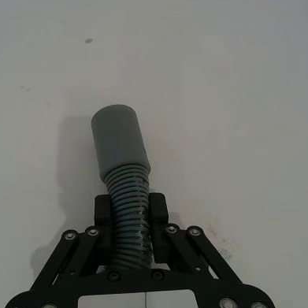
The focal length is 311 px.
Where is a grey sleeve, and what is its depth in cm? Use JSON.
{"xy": [118, 141], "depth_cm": 17.4}
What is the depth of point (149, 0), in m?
0.24
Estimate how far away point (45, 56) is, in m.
0.22
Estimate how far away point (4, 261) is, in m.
0.17
